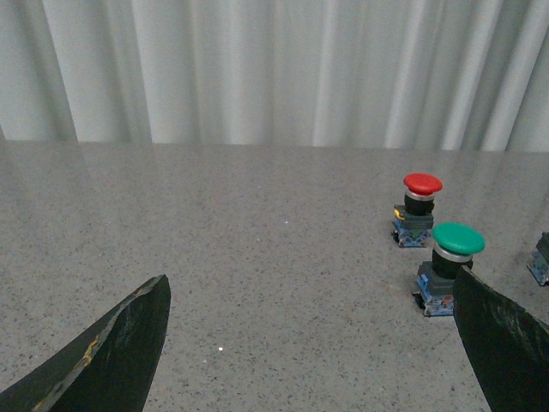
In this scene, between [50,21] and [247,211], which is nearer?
[247,211]

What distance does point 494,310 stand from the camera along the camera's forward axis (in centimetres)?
8.2

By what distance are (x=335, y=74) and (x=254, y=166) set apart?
0.738ft

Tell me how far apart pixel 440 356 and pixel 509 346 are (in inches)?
8.15

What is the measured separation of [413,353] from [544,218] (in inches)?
12.72

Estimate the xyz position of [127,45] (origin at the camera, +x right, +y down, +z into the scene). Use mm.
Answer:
(-267, -300, 618)

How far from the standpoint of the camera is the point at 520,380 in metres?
0.075

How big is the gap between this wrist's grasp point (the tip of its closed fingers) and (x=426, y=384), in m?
0.192

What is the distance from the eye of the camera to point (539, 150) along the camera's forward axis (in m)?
0.666

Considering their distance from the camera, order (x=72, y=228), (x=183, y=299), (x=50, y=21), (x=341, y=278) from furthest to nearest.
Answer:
(x=50, y=21) > (x=72, y=228) > (x=341, y=278) > (x=183, y=299)

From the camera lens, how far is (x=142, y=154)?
25.04 inches

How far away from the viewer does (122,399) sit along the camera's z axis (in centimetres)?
7.5

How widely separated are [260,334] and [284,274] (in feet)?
0.254

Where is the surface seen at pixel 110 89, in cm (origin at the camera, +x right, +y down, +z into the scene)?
(-31.4, -23.2, 65.1)

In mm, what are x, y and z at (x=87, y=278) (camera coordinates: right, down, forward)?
(-180, 65, 328)

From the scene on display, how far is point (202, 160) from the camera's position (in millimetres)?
607

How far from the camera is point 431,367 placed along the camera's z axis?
0.810ft

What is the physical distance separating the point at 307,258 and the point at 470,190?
312 mm

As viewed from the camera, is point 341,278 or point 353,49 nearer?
point 341,278

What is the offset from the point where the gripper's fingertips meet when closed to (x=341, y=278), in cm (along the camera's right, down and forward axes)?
(5.7, 4.4, 23.0)

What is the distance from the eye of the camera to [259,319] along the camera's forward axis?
0.937ft

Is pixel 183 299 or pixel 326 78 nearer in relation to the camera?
pixel 183 299

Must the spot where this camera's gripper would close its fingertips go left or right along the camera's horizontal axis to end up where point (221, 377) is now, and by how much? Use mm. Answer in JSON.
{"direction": "left", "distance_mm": 46}

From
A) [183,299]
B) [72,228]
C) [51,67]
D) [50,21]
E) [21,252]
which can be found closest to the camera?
[183,299]

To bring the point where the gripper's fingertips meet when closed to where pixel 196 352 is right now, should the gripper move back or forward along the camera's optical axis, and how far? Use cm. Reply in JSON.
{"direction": "forward", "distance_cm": 15.4}

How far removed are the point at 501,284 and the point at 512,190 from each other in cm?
25.2

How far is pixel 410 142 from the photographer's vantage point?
68.7 cm
